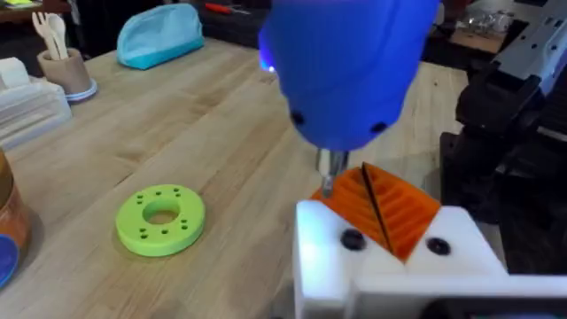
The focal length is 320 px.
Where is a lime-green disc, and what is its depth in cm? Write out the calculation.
Position in the image: (151, 239)
Endpoints: (116, 220), (204, 220)
Apparent size = 204 - 116 = 88 px
Physical size ≈ 8.6 cm
Distance = focal length * physical size / apparent size = 320 * 8.6 / 88 = 31.3 cm
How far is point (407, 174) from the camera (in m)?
0.470
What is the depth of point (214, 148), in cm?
47.0
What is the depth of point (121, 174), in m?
0.405
